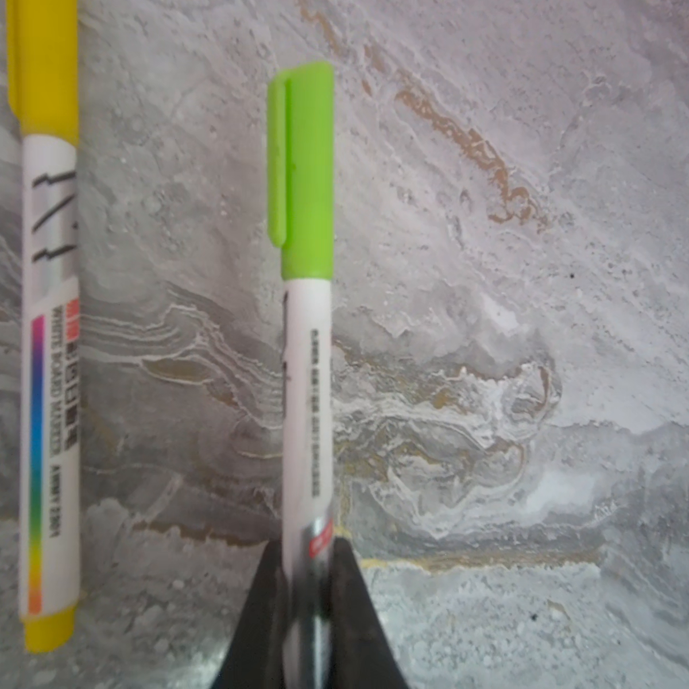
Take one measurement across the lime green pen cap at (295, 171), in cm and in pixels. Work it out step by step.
Actual size ≈ 1.3 cm
Edge pixels: (267, 171), (333, 171)
Size in pixels = 333 − 267 = 66 px
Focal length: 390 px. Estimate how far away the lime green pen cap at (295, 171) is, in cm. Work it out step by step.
Distance from the camera = focal length × actual size ÷ size in pixels = 390 × 1.3 ÷ 66 = 7.7 cm
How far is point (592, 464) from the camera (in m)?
0.15
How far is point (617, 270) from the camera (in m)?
0.15
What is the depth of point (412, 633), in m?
0.12
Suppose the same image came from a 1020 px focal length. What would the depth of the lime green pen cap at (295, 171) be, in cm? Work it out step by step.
Distance from the camera = focal length × actual size ÷ size in pixels = 1020 × 1.3 ÷ 66 = 20.1 cm
